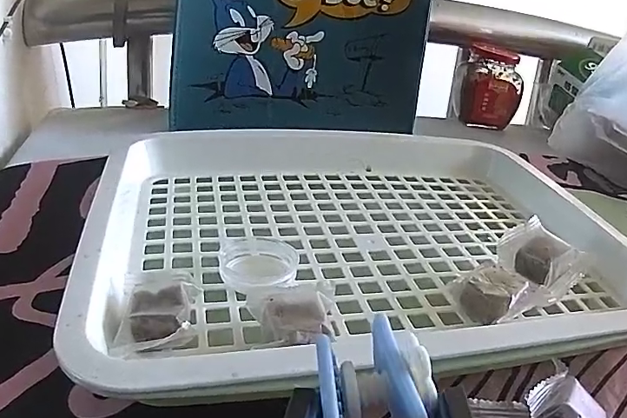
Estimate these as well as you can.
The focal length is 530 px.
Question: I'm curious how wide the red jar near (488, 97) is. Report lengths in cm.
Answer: 8.3 cm

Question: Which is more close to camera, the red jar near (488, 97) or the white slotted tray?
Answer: the white slotted tray

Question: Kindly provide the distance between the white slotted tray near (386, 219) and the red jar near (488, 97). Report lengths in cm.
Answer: 34.8 cm

